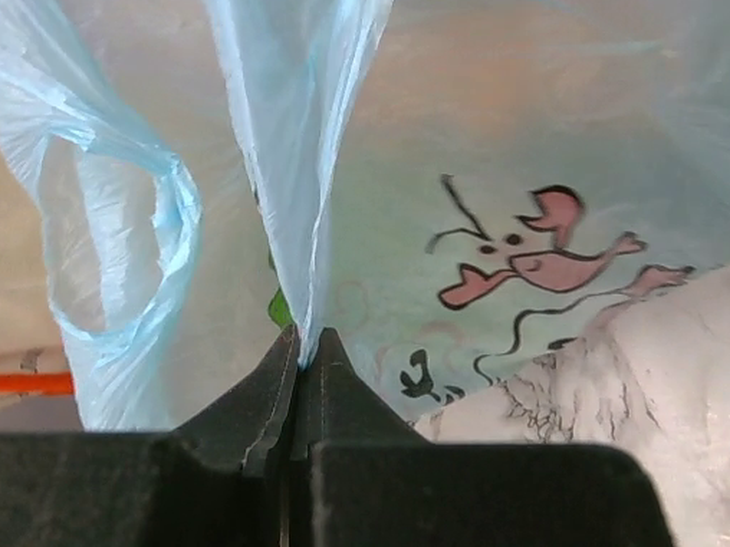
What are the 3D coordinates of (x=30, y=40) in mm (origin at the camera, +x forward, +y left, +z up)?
(208, 129, 90)

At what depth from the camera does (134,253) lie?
9.52 inches

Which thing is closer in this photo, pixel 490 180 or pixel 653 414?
pixel 490 180

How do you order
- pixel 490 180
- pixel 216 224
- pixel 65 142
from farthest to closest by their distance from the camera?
pixel 216 224 > pixel 65 142 > pixel 490 180

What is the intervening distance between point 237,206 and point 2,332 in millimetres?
173

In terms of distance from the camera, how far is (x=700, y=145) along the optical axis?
0.643 feet

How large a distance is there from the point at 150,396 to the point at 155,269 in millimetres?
56

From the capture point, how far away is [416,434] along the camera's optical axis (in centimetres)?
7.9

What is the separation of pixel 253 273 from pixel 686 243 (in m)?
0.189

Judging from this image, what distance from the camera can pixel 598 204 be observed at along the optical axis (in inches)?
7.97

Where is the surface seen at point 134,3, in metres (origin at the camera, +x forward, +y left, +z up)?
(0.227, 0.096, 0.112)

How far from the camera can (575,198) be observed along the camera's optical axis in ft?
0.653

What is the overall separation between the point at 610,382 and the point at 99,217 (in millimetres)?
266

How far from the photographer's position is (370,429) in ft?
0.263

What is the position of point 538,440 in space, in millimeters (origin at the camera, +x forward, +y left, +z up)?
(326, -99, -95)

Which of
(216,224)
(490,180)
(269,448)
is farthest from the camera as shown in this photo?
(216,224)

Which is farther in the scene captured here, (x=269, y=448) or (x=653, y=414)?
(x=653, y=414)

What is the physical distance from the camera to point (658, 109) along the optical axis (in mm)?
189

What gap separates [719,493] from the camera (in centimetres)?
27.1

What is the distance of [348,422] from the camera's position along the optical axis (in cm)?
8.3
